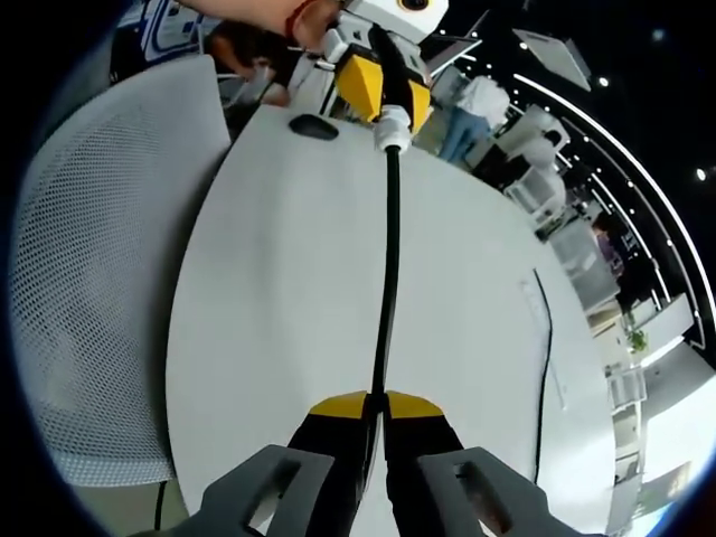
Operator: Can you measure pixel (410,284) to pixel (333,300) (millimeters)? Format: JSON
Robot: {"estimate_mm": 102}
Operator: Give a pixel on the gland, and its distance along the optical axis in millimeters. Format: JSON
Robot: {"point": [391, 133], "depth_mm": 102}
